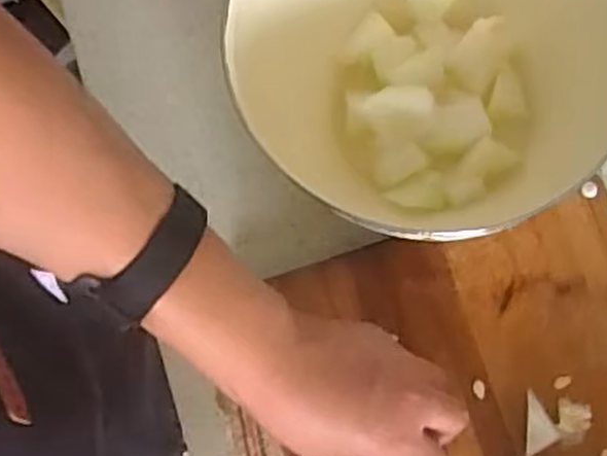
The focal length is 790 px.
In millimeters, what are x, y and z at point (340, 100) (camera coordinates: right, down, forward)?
(30, -96, 610)

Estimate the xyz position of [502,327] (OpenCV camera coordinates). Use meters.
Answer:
(0.139, 0.070, 0.535)

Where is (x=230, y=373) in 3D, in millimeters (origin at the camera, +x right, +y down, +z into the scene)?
(-37, 77, 421)

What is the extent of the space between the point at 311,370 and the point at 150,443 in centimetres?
24.6

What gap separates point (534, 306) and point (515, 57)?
19.3 cm

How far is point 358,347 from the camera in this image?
454 millimetres

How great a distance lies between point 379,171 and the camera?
1.900ft

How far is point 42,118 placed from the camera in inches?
13.17

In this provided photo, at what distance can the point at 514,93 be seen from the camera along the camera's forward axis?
59.5 cm

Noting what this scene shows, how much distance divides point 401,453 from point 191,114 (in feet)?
1.060

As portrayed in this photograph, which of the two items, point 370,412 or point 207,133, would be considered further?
point 207,133

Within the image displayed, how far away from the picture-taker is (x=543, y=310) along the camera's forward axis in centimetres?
53.2

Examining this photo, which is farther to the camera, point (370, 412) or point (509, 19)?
point (509, 19)

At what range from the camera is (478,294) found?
1.783 feet

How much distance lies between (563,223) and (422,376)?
16.7 cm

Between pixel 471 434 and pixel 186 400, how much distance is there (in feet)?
0.677

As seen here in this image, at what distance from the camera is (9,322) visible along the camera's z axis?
1.439ft

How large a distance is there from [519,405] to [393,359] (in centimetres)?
12.2

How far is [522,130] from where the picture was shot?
57.4 centimetres

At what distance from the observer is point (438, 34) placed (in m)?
0.611
